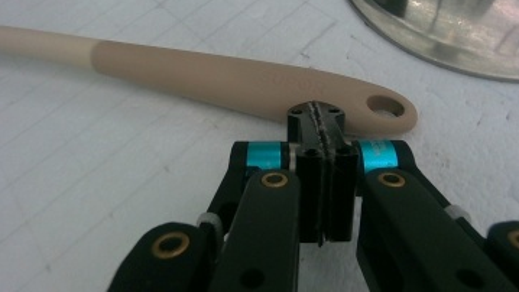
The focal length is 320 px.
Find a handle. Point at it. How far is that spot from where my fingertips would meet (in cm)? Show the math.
Where the fingertips would meet: pixel (305, 136), depth ≈ 11.2 cm
Handle: pixel (256, 87), depth ≈ 10.0 cm
Forward = object depth − fingertip depth = 10.0 − 11.2 = -1.2 cm
Right of the fingertips ≈ -1.6 cm
Down from the fingertips ≈ -1.6 cm
Total distance = √(forward² + right² + down²) = √((-1.2)² + (-1.6)² + (-1.6)²) = 2.6 cm
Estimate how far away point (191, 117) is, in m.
0.124
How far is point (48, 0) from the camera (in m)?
0.174
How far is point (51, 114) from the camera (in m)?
0.134
